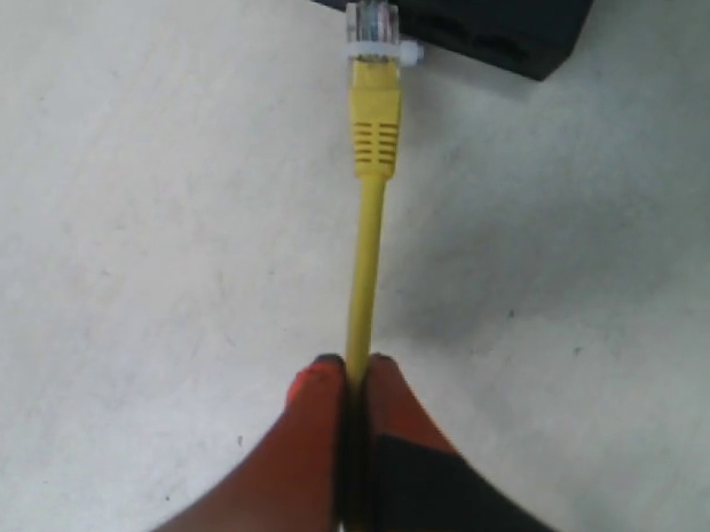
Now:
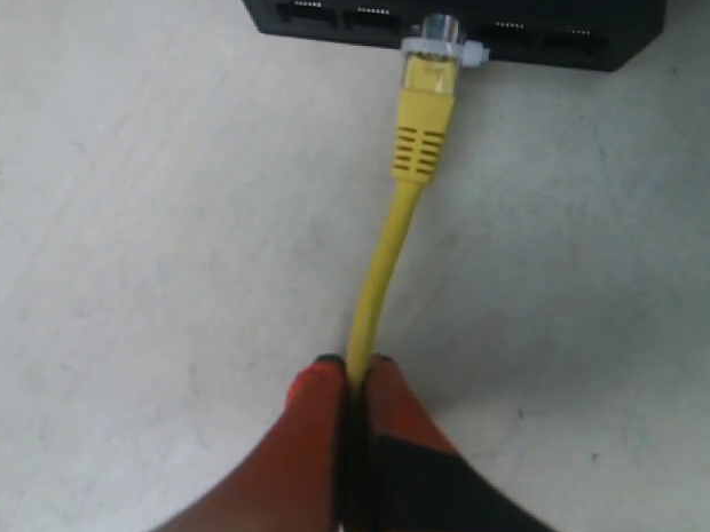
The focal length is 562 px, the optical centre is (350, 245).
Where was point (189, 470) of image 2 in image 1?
[220, 363]
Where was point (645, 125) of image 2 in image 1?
[636, 48]
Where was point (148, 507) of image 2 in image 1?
[184, 395]
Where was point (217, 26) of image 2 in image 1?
out of view
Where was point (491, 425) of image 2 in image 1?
[487, 323]
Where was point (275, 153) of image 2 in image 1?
[292, 79]
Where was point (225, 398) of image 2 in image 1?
[250, 301]
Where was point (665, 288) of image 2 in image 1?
[649, 200]
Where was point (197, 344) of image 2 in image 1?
[224, 254]
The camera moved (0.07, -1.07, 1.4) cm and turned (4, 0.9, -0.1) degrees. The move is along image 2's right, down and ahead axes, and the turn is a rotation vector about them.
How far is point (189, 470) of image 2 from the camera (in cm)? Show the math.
In image 1: (220, 363)
Lens distortion: small
With the camera's turn undone = (220, 363) rotated by (-4, -0.9, 0.1) degrees = (208, 405)
Parallax in y = 405 - 470 = -65 px
Pixels from centre = 405 - 245 = 160 px
Depth = (focal length × move down - pixels from centre × move ahead) / parallax = (562 × (-1.07) - 160 × 1.4) / (-65) = (-601.34 - 224) / (-65) = -825.34 / (-65) = 12.7 cm
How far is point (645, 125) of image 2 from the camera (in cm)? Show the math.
In image 1: (636, 48)
Lens distortion: small
With the camera's turn undone = (636, 48) rotated by (-4, -0.9, 0.1) degrees = (619, 93)
Parallax in y = 93 - 125 = -32 px
Pixels from centre = 93 - 245 = -152 px
Depth = (focal length × move down - pixels from centre × move ahead) / parallax = (562 × (-1.07) - (-152) × 1.4) / (-32) = (-601.34 - (-212.8)) / (-32) = -388.54 / (-32) = 12.1 cm
